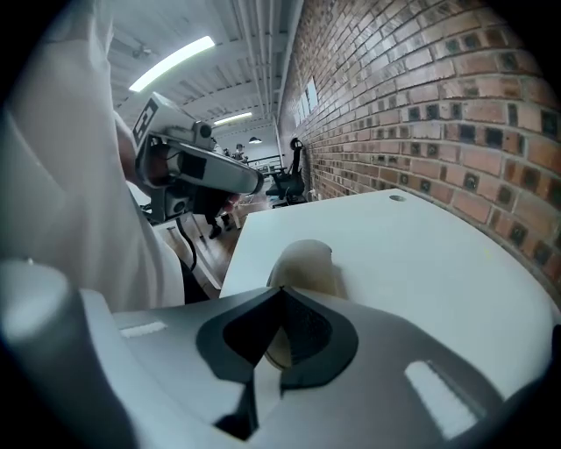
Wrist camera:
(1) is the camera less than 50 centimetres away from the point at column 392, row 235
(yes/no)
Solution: Yes
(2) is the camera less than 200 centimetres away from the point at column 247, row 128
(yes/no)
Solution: No
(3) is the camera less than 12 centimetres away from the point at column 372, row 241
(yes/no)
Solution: No
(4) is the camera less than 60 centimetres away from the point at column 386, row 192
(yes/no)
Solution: Yes
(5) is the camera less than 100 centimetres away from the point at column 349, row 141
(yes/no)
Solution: Yes
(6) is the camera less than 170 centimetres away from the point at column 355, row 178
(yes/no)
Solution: Yes
